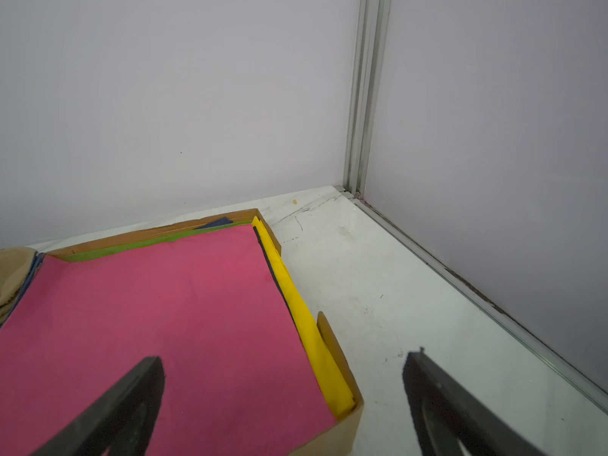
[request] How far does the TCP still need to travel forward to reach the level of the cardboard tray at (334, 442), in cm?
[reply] 1.1 centimetres
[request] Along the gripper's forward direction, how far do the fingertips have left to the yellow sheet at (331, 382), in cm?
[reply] 3.2 centimetres
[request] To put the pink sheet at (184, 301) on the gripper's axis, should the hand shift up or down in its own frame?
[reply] down
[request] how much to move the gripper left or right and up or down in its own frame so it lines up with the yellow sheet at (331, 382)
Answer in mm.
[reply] 29 millimetres right / 56 millimetres down
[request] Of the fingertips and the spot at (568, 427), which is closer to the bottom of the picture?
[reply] the spot at (568, 427)
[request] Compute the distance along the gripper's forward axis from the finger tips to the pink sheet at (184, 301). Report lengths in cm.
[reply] 8.6 centimetres
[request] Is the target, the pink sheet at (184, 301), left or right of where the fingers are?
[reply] left
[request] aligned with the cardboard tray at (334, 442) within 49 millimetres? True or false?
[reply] false
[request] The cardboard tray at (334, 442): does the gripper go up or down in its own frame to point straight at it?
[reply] down
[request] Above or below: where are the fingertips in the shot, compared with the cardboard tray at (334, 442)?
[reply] above
